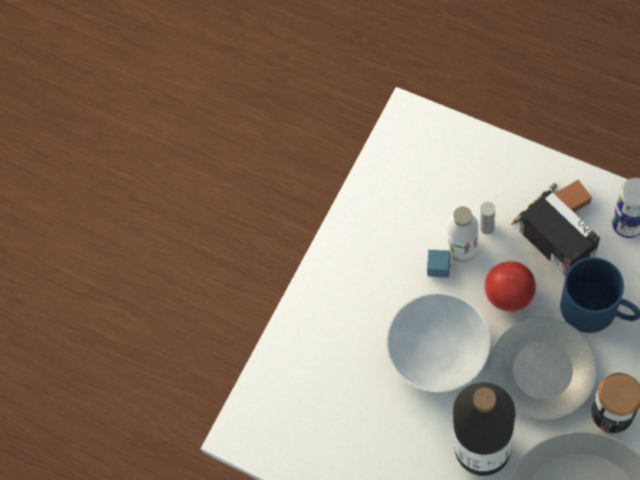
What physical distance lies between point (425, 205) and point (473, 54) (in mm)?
1087

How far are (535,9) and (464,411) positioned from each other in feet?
5.487

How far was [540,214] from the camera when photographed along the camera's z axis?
81.65 inches

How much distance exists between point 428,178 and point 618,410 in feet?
1.753

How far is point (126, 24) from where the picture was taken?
10.899 feet

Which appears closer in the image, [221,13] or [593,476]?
[593,476]

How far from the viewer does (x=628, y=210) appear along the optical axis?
6.640 ft

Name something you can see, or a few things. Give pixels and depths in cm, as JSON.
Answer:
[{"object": "bottle", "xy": [463, 235], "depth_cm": 204.3}, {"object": "mug", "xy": [594, 294], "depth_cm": 209.5}]

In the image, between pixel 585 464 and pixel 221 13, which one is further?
pixel 221 13

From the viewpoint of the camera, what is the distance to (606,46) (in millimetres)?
3148

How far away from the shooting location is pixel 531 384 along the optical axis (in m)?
2.051

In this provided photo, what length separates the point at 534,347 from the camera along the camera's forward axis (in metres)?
2.073

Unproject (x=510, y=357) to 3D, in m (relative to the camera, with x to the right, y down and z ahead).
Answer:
(0.306, 0.189, 2.068)

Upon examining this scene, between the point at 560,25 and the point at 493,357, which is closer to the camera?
the point at 493,357

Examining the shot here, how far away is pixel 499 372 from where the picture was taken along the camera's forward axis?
2.054m

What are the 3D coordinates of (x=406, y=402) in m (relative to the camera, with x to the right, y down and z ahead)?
(0.139, 0.261, 2.067)

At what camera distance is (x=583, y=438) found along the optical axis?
1.981 meters

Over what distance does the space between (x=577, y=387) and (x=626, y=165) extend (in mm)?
1118
